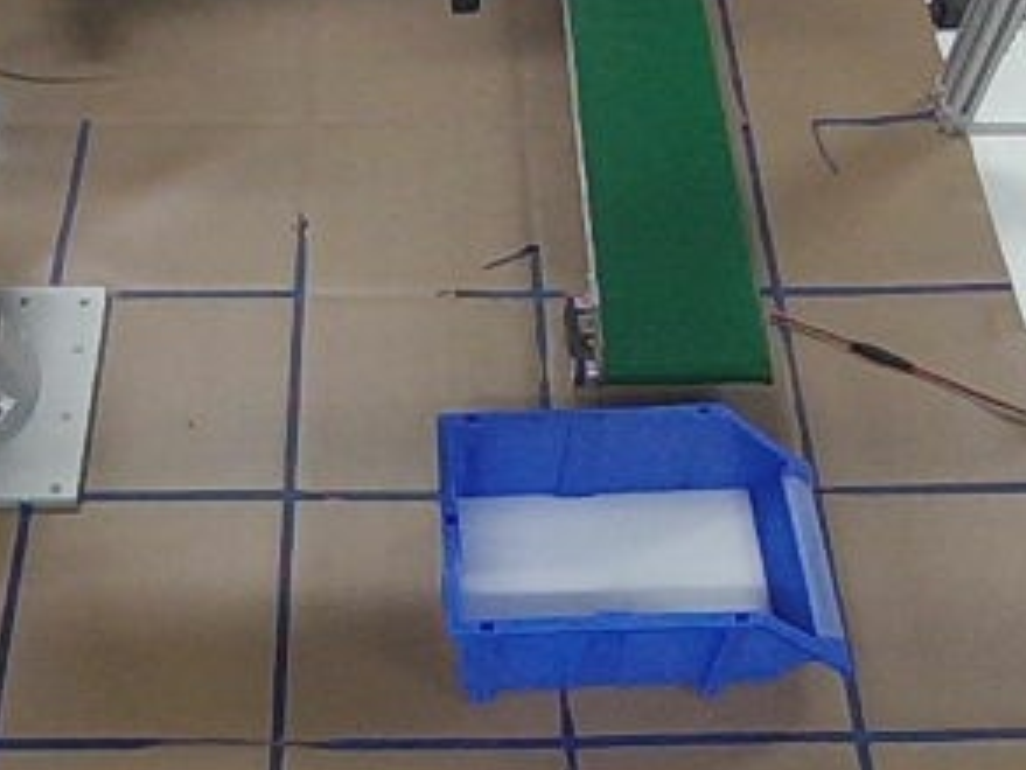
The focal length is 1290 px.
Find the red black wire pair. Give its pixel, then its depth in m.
(873, 355), 1.255 m
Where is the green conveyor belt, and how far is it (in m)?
(670, 243), 1.236 m
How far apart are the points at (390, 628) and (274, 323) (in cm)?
35.6
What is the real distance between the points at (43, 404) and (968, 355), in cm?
88.9
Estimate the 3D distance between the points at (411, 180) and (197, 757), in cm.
67.4
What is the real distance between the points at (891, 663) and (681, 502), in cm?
22.2
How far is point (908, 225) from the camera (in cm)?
133.8
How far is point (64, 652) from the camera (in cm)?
111.0
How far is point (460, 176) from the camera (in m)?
1.381
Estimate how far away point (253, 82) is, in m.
1.454
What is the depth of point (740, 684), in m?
1.083
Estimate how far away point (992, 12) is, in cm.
127.7
